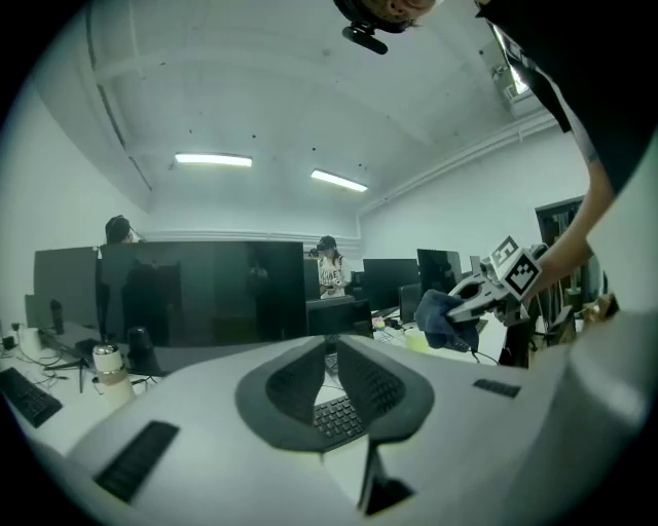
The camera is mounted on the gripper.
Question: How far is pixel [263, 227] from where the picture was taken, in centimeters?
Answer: 315.0 centimeters

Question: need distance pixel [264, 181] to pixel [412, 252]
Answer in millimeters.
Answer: 3563 millimeters

